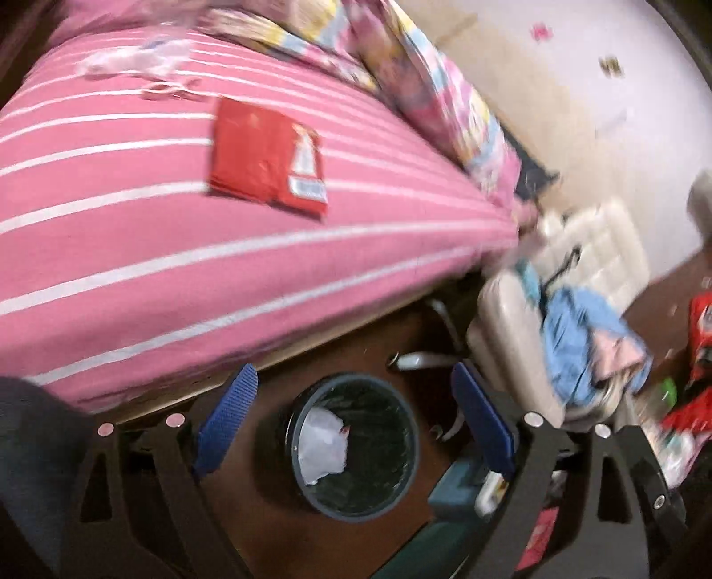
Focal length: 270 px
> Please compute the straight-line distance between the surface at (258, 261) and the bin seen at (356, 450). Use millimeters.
Just about 517 millimeters.
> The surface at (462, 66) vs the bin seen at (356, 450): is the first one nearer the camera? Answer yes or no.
No
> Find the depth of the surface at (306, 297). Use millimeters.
I'd estimate 308 millimeters.
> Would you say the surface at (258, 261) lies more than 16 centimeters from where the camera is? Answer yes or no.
Yes
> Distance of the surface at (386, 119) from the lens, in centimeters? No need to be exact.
Roughly 65 centimeters.
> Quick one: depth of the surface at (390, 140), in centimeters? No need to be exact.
57 centimeters.
